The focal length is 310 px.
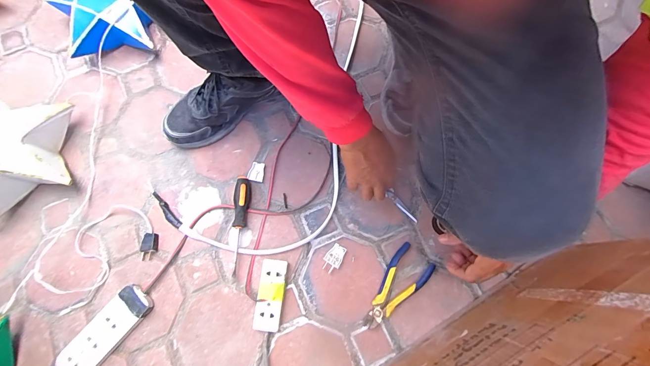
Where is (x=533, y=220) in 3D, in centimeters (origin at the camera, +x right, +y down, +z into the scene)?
(16.3, 3.0, 24.0)

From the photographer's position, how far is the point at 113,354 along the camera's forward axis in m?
0.511

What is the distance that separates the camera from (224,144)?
63.2 centimetres

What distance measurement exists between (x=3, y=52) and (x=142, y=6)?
0.616 meters

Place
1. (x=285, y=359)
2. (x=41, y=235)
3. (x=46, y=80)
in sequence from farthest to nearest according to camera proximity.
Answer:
(x=46, y=80) > (x=41, y=235) > (x=285, y=359)

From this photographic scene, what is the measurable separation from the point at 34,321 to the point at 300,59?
64.5 cm

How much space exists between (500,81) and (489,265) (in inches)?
10.41

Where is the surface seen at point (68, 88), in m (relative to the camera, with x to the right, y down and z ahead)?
(-0.566, -0.208, 0.680)

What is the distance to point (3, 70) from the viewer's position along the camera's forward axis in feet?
2.298

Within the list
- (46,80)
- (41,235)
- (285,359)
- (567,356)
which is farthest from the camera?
(46,80)

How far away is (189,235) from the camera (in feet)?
1.894

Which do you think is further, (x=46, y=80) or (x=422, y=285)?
(x=46, y=80)

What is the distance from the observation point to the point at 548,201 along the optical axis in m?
0.239

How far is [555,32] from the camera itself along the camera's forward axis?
0.876 ft

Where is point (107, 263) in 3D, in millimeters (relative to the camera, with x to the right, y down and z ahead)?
(-398, 148, 564)

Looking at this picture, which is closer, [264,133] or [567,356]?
[567,356]

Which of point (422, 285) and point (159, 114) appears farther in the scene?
point (159, 114)

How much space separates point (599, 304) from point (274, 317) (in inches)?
16.84

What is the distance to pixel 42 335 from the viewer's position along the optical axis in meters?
0.529

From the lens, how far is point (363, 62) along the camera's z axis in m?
0.704

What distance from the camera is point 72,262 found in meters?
0.568

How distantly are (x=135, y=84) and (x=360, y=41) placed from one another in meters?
0.517

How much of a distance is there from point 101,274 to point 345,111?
529 mm
